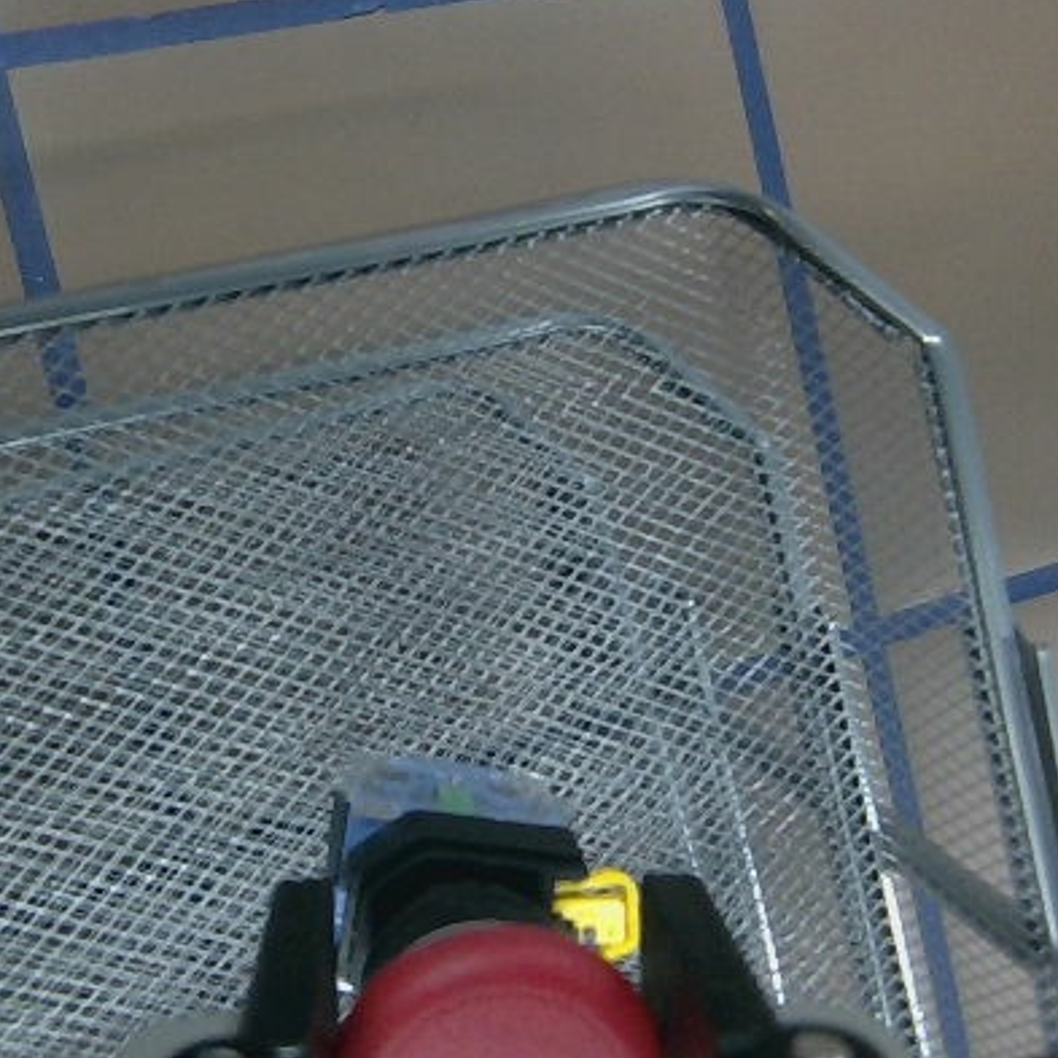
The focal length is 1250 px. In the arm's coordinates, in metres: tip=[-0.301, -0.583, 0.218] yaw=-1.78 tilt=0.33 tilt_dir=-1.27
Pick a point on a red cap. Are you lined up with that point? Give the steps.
Red cap: pixel (499, 1037)
Spot straight below the gripper: (485, 951)
Gap right in the image: about -0.011 m
Gap up in the image: about 0.002 m
Image right, in the arm's axes = (cos(yaw), sin(yaw)) = (cos(-1.78), sin(-1.78)) = (-0.208, -0.978)
Image up, in the arm's axes = (-sin(yaw), cos(yaw)) = (0.978, -0.208)
Move = gap right * image right + gap up * image up = -0.011 * (-0.208, -0.978) + 0.002 * (0.978, -0.208) = (0.004, 0.010) m
Target = tip + move = (-0.301, -0.583) + (0.004, 0.010) = (-0.297, -0.573) m
Distance to move = sqrt(0.004^2 + 0.010^2) = 0.011 m
Lined up (within 0.02 m)? 0.011 < 0.02, so yes
